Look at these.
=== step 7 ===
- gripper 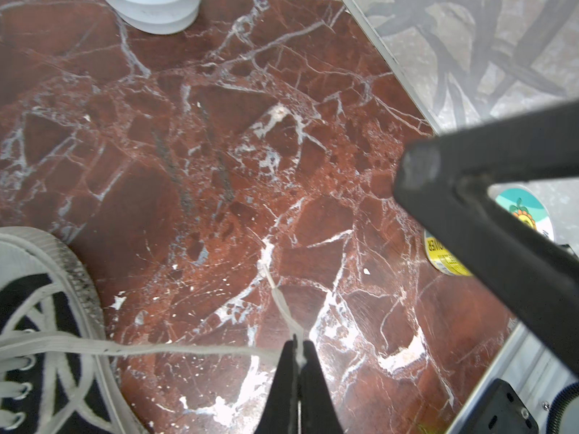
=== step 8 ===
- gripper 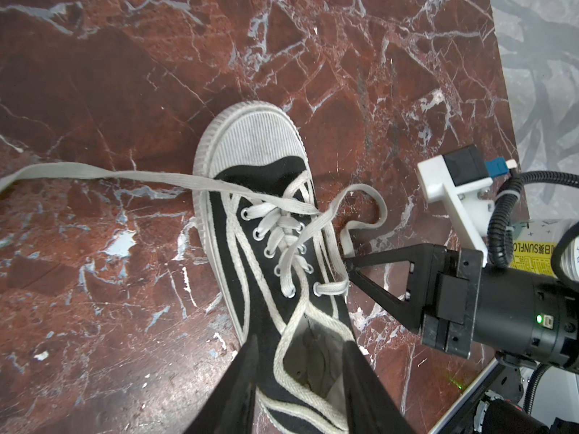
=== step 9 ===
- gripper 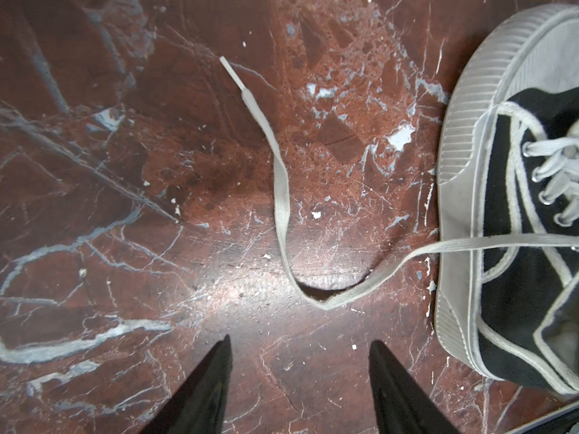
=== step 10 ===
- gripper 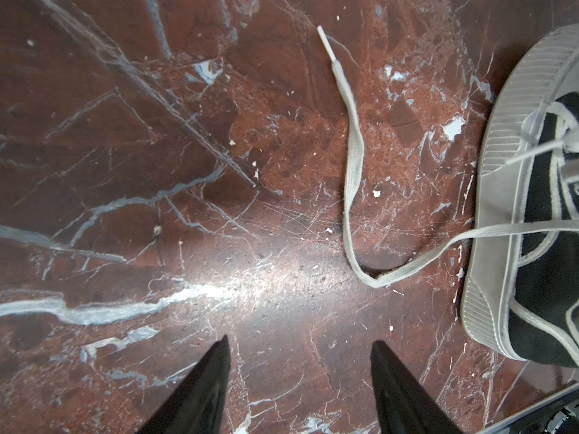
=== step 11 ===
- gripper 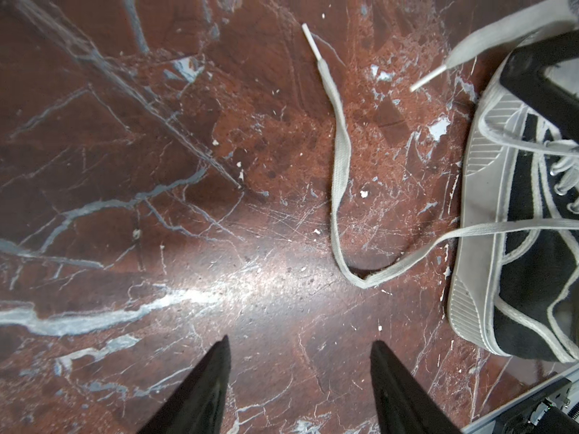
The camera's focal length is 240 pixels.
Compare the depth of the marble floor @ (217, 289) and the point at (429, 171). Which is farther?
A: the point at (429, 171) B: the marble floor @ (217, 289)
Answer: A
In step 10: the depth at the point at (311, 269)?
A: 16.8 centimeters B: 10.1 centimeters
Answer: A
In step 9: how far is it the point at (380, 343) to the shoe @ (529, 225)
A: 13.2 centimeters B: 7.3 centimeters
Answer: A
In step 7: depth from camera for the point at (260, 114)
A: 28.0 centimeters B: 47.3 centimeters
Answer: A
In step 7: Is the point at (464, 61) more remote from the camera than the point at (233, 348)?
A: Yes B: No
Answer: A
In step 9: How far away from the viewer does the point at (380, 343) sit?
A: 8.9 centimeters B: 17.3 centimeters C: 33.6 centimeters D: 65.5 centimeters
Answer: A
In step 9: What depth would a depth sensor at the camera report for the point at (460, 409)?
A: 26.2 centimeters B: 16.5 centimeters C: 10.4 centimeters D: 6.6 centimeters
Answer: A
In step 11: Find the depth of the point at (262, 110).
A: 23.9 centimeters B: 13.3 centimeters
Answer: B
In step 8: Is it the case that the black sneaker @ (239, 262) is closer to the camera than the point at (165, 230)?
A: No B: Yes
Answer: B
